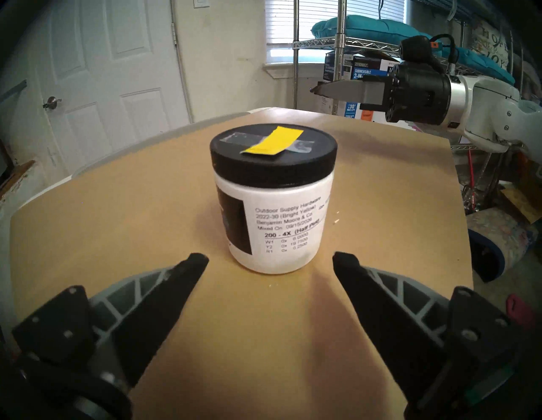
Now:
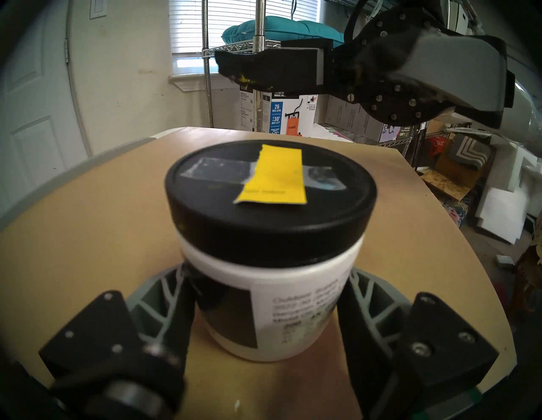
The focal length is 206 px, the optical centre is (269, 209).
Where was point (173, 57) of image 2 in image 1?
[267, 47]
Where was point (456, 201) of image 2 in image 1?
[528, 224]
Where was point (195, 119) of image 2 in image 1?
[281, 102]
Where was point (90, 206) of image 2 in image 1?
[209, 144]
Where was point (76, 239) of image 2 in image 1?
[201, 157]
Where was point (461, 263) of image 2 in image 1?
[445, 207]
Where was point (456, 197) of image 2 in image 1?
[529, 219]
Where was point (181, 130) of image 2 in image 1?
[268, 109]
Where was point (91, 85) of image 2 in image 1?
[197, 67]
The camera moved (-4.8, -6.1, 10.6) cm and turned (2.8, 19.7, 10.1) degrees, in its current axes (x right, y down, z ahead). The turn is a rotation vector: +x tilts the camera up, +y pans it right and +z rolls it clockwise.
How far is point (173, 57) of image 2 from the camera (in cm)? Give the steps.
Match in image 1: (267, 47)
Lens distortion: too large to triangulate
Estimated depth ≈ 80.8 cm
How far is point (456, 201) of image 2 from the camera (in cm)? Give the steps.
Match in image 1: (528, 224)
Lens distortion: too large to triangulate
Estimated depth ≈ 143.4 cm
